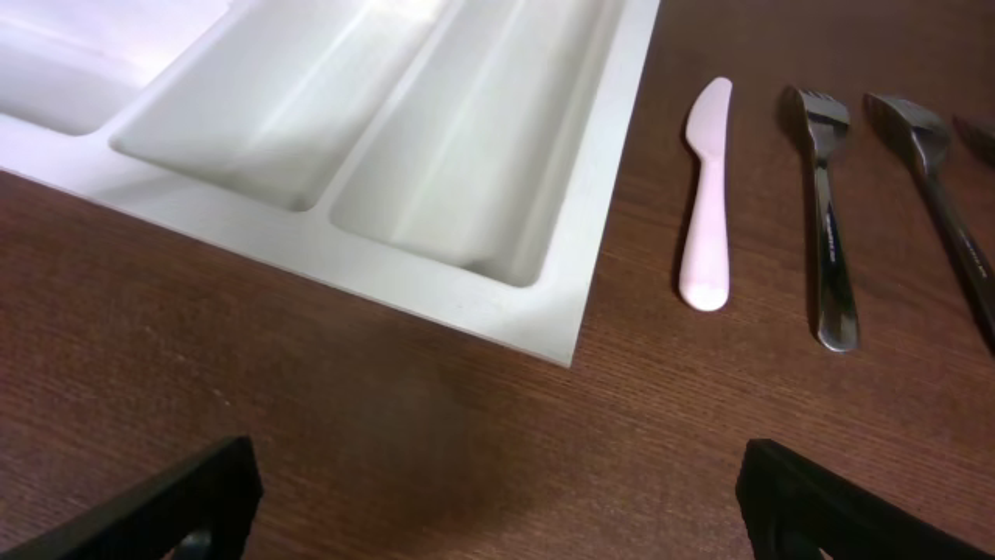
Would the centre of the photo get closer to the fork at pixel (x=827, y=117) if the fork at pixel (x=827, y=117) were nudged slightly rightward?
no
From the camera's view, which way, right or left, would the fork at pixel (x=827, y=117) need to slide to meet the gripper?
left
